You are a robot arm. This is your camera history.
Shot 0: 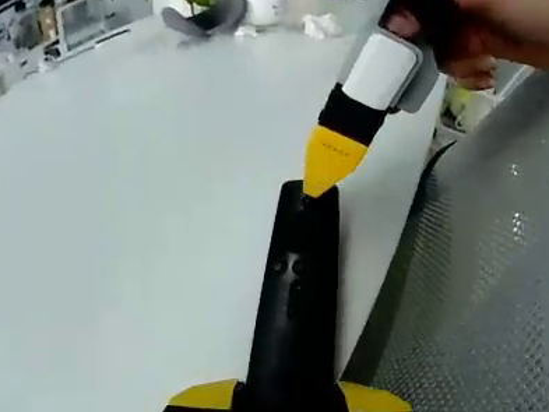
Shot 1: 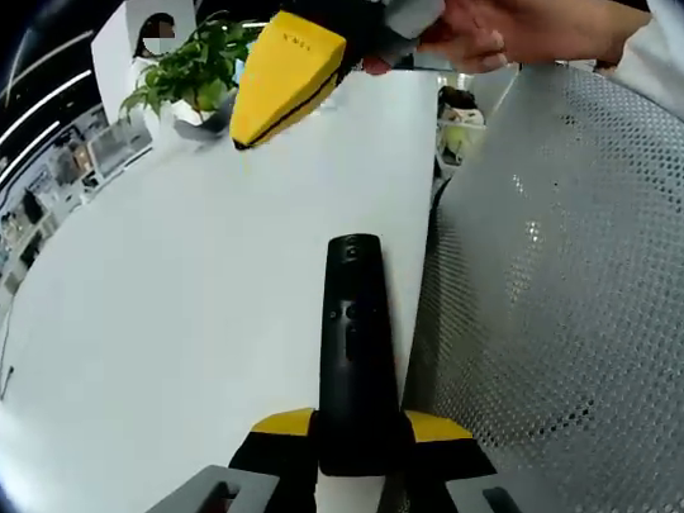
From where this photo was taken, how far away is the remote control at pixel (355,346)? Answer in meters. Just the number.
0.118
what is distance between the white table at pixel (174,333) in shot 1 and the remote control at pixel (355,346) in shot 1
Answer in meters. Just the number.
0.144
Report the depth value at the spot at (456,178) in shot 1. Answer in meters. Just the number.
0.210
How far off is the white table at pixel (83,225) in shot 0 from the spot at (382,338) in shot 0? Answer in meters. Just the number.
0.216
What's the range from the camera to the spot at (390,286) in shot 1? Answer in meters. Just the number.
0.173
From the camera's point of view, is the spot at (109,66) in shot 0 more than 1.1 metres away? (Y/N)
N
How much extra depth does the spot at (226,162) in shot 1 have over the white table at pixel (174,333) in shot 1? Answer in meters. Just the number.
0.219
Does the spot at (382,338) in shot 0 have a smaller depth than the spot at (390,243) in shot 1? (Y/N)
Y
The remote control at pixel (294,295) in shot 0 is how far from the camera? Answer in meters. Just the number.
0.125
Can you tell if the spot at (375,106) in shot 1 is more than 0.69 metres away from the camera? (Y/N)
N
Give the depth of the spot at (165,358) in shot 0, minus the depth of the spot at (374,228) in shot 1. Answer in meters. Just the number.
-0.091
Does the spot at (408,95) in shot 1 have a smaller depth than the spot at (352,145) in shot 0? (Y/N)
N
